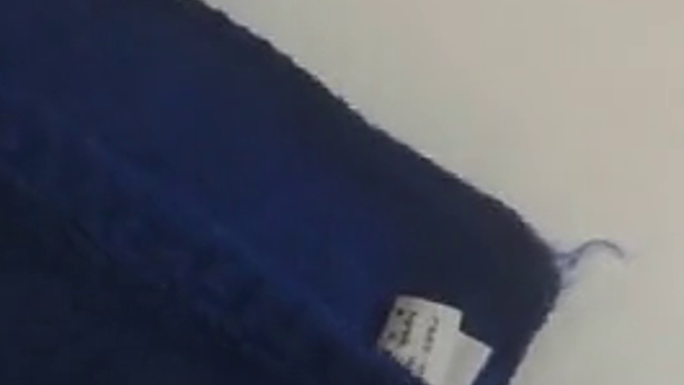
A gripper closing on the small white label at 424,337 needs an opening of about 0.5 inches.
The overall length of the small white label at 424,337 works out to 0.8 inches.
